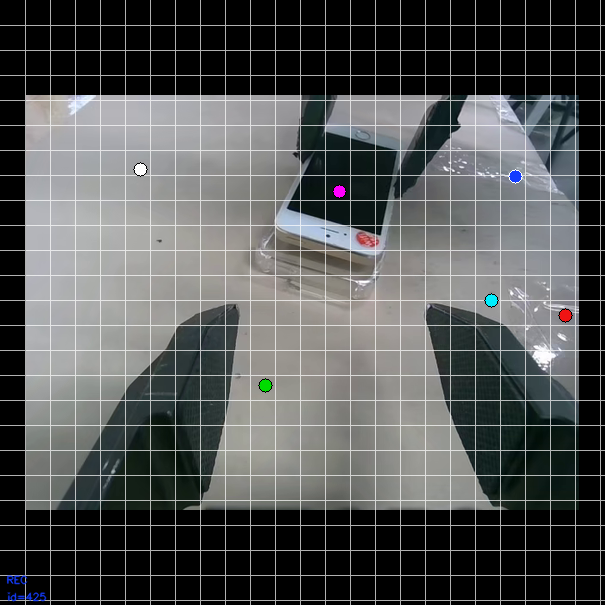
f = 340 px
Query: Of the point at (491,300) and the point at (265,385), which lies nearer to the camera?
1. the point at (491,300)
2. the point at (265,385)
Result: 2. the point at (265,385)
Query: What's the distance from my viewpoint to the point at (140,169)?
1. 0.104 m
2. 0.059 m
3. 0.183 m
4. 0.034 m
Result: 3. 0.183 m
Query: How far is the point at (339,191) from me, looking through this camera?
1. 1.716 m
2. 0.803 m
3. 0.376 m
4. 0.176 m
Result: 4. 0.176 m
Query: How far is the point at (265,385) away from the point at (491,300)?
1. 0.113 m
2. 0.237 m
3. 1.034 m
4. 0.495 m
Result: 1. 0.113 m
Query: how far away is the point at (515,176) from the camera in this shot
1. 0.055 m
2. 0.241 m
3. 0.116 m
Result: 2. 0.241 m
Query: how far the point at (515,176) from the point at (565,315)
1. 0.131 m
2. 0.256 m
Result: 1. 0.131 m
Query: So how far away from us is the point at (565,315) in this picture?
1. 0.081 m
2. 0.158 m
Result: 2. 0.158 m
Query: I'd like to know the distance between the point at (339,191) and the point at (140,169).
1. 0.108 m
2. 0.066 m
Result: 1. 0.108 m
